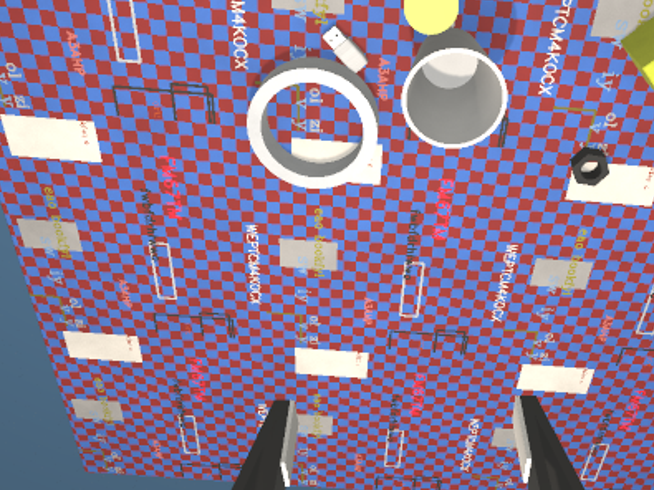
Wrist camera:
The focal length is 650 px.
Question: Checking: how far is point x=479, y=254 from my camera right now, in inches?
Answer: It's roughly 21.8 in from the lens.

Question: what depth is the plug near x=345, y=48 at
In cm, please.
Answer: That's 45.8 cm.

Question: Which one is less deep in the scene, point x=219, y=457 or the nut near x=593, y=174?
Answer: The nut near x=593, y=174.

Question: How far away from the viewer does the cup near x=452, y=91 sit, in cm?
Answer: The depth is 46.4 cm.

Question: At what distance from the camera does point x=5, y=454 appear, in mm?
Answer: 2107 mm.

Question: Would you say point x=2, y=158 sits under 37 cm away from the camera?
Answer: No

